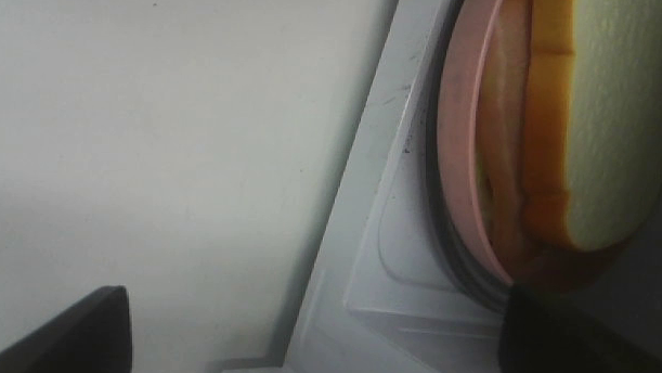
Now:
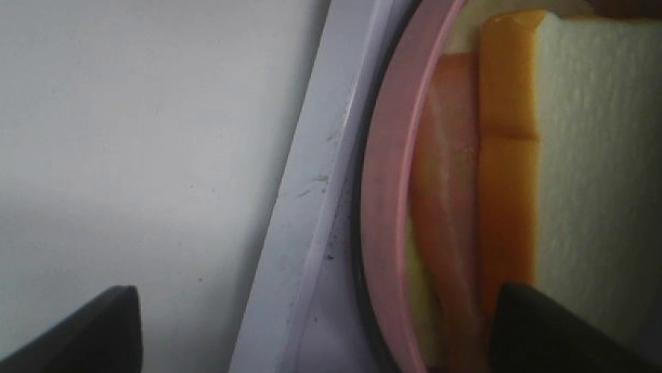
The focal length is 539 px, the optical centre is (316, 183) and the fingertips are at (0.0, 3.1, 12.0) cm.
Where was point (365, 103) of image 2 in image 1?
[442, 31]
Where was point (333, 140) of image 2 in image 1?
[415, 58]
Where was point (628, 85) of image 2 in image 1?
[643, 22]
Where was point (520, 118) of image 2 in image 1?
[561, 37]
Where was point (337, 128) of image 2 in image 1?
[419, 49]
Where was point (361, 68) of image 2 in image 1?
[440, 3]
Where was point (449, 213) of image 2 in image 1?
[502, 113]
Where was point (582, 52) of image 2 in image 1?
out of view
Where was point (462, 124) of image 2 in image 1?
[517, 45]
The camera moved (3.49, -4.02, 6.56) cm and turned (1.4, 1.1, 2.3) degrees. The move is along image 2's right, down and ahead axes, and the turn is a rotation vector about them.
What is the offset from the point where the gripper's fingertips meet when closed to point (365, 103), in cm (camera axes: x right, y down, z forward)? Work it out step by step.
In image 1: (442, 31)
Lens distortion: small
Without the rotation = (442, 31) rotated by (-1.4, -1.1, -2.3) degrees = (424, 41)
Parallax in y = 41 - 103 = -62 px
Pixels from centre = 41 - 183 = -142 px
Depth = (focal length × move down - pixels from centre × move ahead) / parallax = (539 × (-4.02) - (-142) × 6.56) / (-62) = (-2166.78 - (-931.52)) / (-62) = -1235.26 / (-62) = 19.9 cm
Right of the camera = (x - centre x) × depth / focal length = (365 - 316) × 19.9 / 539 = 1.8 cm
Down from the camera = (y - centre y) × depth / focal length = (103 - 183) × 19.9 / 539 = -3.0 cm
Offset = (right, down, depth) - fingertips = (1.8, -3.0, 19.9) - (0.0, 3.1, 12.0) = (1.8, -6.1, 7.9) cm
Would the fingertips close on that exact spot? no
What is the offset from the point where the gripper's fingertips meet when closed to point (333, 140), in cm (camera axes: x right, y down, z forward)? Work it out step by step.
In image 1: (415, 58)
Lens distortion: small
Without the rotation = (415, 58) rotated by (-1.4, -1.1, -2.3) degrees = (399, 69)
Parallax in y = 69 - 140 = -71 px
Pixels from centre = 69 - 183 = -114 px
Depth = (focal length × move down - pixels from centre × move ahead) / parallax = (539 × (-4.02) - (-114) × 6.56) / (-71) = (-2166.78 - (-747.84)) / (-71) = -1418.94 / (-71) = 20.0 cm
Right of the camera = (x - centre x) × depth / focal length = (333 - 316) × 20.0 / 539 = 0.6 cm
Down from the camera = (y - centre y) × depth / focal length = (140 - 183) × 20.0 / 539 = -1.6 cm
Offset = (right, down, depth) - fingertips = (0.6, -1.6, 20.0) - (0.0, 3.1, 12.0) = (0.6, -4.7, 8.0) cm
Would the fingertips close on that exact spot? no
